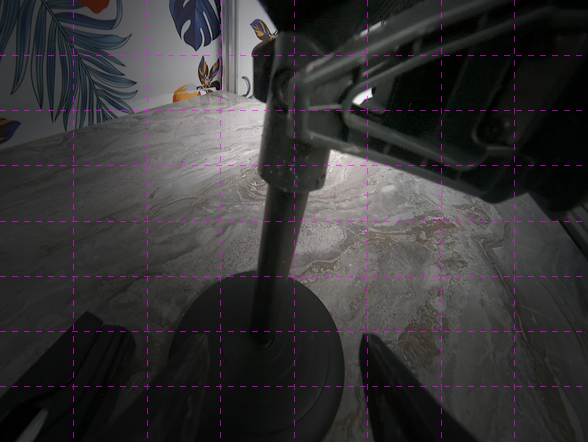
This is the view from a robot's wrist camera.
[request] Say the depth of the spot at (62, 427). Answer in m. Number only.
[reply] 0.110
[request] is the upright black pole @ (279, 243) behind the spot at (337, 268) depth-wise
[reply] No
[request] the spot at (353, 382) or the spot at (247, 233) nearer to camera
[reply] spot at (353, 382)
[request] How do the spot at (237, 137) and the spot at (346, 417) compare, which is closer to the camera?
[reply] spot at (346, 417)
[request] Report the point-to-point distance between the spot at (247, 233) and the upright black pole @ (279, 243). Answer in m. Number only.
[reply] 0.161
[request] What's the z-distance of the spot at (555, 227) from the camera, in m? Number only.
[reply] 0.365
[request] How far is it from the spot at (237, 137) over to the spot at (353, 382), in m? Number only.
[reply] 0.372
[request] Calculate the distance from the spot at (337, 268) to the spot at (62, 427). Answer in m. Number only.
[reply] 0.200
